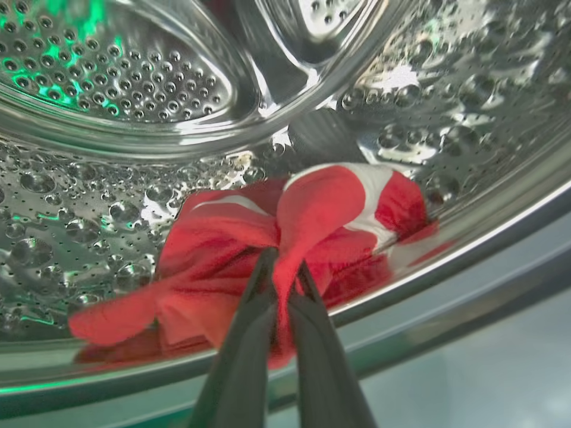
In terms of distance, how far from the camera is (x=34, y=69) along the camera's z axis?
237mm

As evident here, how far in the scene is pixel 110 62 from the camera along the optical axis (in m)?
0.258

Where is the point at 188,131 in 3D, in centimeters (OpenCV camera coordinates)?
(-10.9, -9.3, 32.8)

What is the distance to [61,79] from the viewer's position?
0.251 metres

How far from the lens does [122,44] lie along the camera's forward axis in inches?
9.89

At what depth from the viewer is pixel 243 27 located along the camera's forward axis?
26.8cm

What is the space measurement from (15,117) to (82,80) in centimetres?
6.6

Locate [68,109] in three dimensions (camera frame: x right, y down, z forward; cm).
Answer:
(-20.4, -9.9, 26.9)

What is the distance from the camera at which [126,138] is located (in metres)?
0.304

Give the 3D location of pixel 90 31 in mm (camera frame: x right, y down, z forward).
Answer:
(-163, -152, 236)

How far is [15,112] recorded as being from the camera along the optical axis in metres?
0.247

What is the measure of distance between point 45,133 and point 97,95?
59mm

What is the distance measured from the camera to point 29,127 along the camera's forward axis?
10.12 inches

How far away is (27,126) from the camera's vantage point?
0.256 meters
